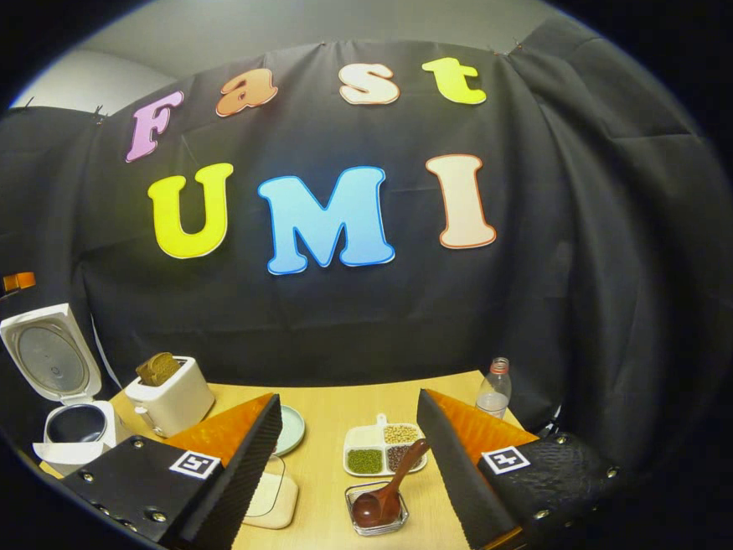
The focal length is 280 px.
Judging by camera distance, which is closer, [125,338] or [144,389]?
[144,389]

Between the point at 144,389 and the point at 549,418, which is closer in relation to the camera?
the point at 144,389

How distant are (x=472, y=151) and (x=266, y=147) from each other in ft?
1.93

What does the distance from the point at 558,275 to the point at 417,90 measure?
75.5cm

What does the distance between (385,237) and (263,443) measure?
2.036 ft

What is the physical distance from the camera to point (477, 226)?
0.67 m

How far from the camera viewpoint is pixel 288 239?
665mm

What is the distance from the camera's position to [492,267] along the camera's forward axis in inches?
26.71

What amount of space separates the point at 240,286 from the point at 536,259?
2.703 ft

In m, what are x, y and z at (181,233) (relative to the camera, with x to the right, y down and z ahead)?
(-0.530, -0.141, 0.630)

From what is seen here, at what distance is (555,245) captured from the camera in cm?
61.8

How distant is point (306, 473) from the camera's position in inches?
13.53

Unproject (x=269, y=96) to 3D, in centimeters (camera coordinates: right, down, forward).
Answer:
(-28.9, -64.3, 62.3)

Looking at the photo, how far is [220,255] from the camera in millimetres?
657

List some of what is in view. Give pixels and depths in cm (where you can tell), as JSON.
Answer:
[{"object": "wooden table", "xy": [327, 412], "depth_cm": 53.3}, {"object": "white rice cooker", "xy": [74, 428]}, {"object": "white toaster", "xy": [170, 399], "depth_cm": 37.6}, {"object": "plastic bottle", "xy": [495, 391], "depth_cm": 35.1}, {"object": "green plate", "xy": [291, 430], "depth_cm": 45.8}, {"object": "clear square holder", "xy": [384, 528]}]

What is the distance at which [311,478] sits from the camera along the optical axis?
0.33 meters

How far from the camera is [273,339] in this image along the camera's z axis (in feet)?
2.26
